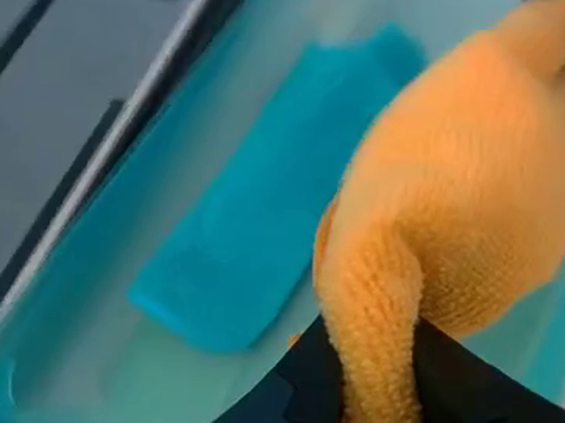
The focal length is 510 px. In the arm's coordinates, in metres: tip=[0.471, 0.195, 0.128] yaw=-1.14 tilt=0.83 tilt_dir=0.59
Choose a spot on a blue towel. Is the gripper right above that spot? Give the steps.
Blue towel: at (256, 213)
Where the gripper would land: (363, 329)
Gap right in the image ≈ -0.053 m
Gap up in the image ≈ 0.085 m
Image right, in the arm's axes = (cos(yaw), sin(yaw)) = (cos(-1.14), sin(-1.14)) = (0.418, -0.909)
Image up, in the arm's axes = (-sin(yaw), cos(yaw)) = (0.909, 0.418)
Move = gap right × image right + gap up × image up = -0.053 × (0.418, -0.909) + 0.085 × (0.909, 0.418) = (0.055, 0.084) m
Goal = tip + move = (0.471, 0.195) + (0.055, 0.084) = (0.526, 0.279) m
Length of the move = √(0.055² + 0.084²) = 0.100 m
Lined up (within 0.02 m)? 0.100 ≥ 0.02, so no
